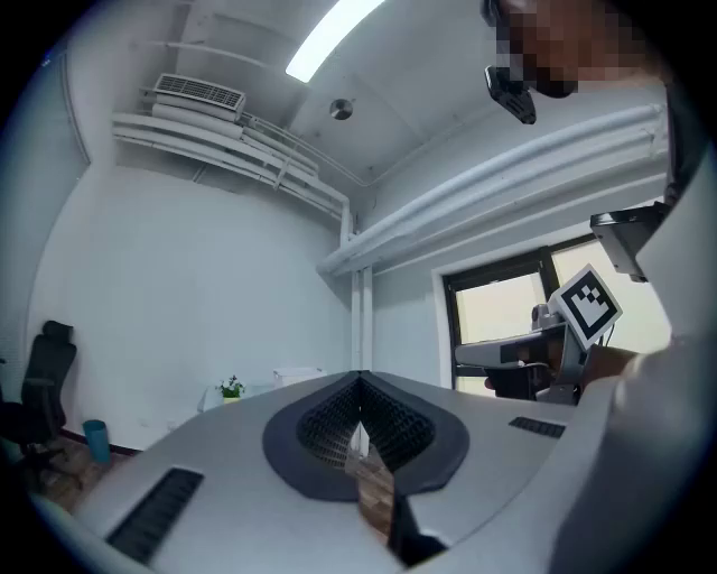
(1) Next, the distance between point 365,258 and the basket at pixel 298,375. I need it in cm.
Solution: 117.7 cm
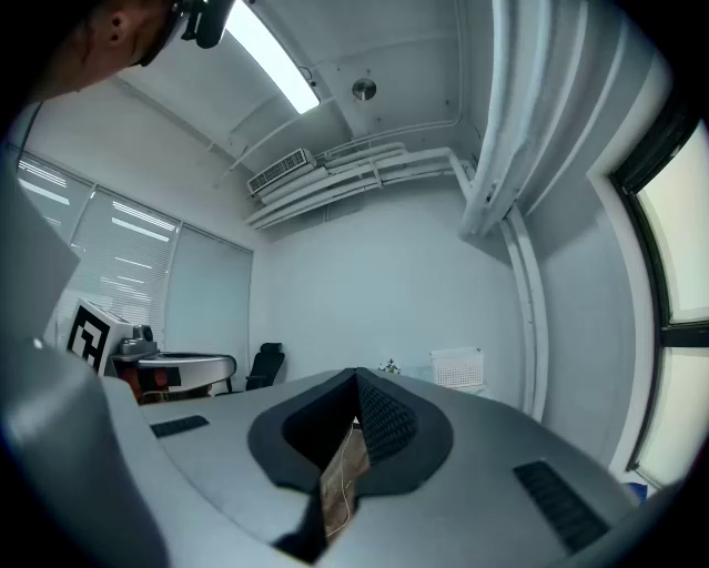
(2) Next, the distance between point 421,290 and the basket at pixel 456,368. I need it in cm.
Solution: 86.4 cm
